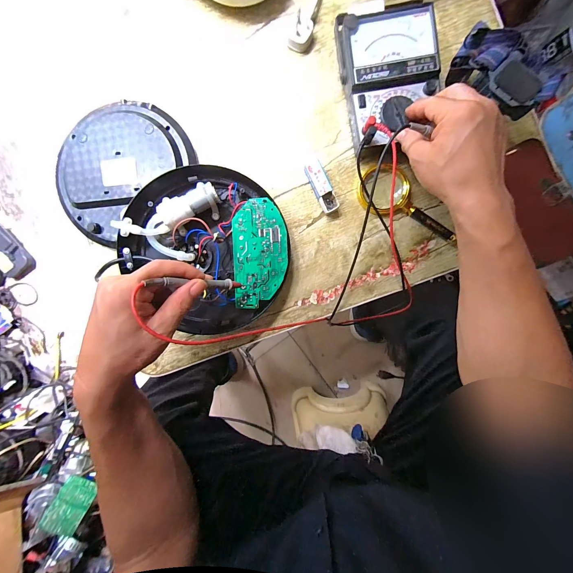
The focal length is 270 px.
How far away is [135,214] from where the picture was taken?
35.0 cm

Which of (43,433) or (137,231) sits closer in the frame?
(137,231)

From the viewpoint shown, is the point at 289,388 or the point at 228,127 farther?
the point at 289,388

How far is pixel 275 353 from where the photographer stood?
892 mm

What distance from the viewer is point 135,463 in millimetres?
286

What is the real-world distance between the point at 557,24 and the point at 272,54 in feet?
2.069

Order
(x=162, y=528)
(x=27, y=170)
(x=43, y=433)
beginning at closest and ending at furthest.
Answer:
(x=162, y=528)
(x=43, y=433)
(x=27, y=170)

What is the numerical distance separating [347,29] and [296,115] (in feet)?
0.372

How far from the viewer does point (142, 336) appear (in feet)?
0.772

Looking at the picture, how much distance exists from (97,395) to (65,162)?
13.86 inches

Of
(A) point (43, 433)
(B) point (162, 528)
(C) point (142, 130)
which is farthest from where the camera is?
(A) point (43, 433)

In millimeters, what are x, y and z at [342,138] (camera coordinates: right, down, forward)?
(81, -213, 388)

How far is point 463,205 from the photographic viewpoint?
0.277 m

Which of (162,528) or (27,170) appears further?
(27,170)

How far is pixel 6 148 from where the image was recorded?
2.917 feet

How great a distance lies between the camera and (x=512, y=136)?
387mm

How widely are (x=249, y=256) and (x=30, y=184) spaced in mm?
1069

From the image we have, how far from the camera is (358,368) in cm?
89.3

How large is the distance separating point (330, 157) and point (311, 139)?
0.136 ft

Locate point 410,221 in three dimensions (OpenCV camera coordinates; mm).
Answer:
(177, -92, 388)

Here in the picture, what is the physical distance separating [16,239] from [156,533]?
1028 mm

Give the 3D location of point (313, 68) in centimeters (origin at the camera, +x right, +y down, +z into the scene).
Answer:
(3.9, -32.1, 39.3)

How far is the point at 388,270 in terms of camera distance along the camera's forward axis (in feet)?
1.293
